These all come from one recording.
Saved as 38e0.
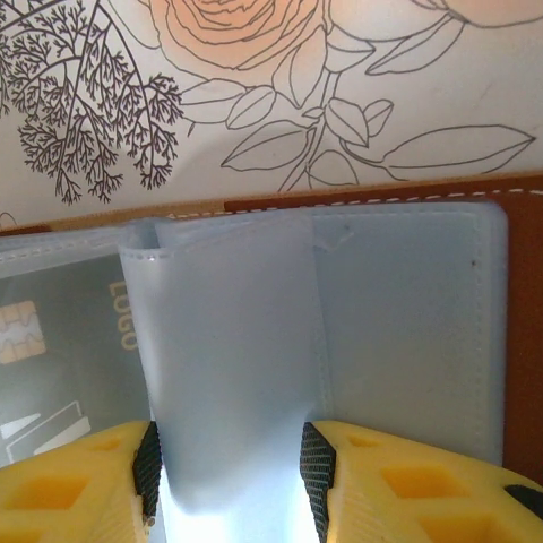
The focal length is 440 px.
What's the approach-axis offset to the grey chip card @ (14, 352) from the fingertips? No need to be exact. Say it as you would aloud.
seventeen millimetres

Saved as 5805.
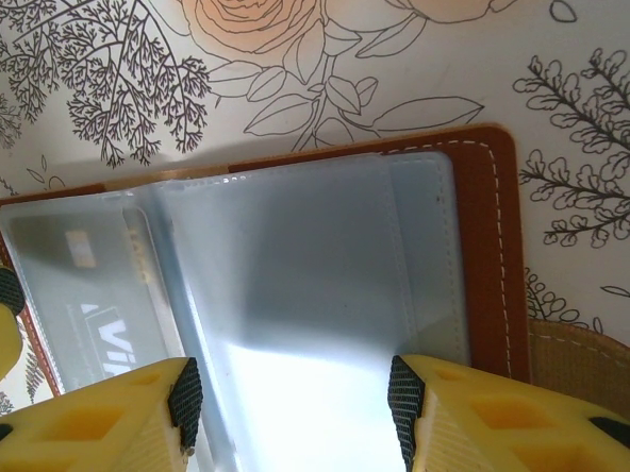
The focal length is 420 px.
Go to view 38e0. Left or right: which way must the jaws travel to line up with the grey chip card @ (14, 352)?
left

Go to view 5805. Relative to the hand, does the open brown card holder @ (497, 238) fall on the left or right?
right

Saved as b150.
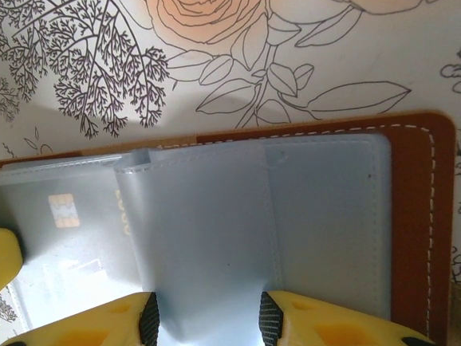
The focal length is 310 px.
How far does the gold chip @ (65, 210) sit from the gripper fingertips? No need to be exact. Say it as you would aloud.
sixty-three millimetres

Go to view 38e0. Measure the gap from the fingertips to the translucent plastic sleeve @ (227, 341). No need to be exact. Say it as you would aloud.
twenty-nine millimetres

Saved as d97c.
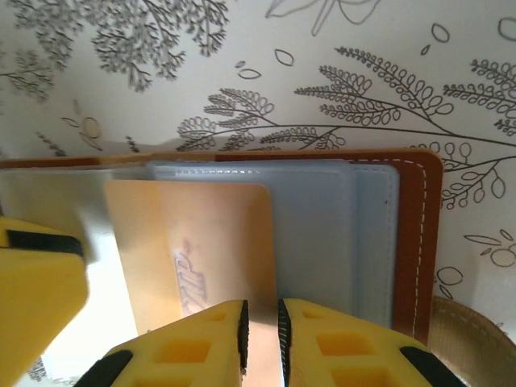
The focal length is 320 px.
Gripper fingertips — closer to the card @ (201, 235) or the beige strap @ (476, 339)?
the card

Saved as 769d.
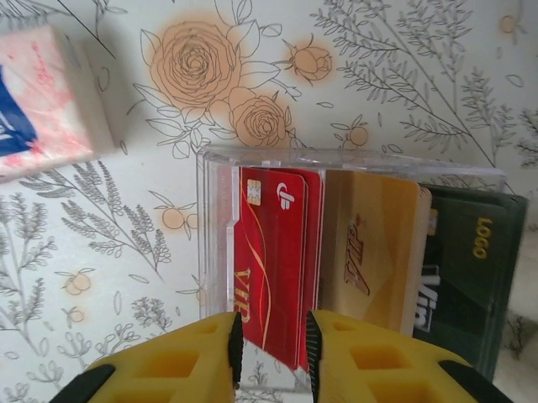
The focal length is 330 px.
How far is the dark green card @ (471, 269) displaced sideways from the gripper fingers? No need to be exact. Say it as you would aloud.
right: seventy-six millimetres

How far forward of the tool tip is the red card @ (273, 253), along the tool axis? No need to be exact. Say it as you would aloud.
forty-nine millimetres

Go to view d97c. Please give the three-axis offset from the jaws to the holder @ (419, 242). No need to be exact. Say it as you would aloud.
right: thirty-nine millimetres, up: twenty-seven millimetres, back: three millimetres

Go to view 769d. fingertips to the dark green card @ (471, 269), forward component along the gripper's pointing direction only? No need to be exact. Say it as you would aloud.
thirty-two millimetres

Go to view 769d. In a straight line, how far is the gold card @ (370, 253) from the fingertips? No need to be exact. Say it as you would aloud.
fifty-six millimetres

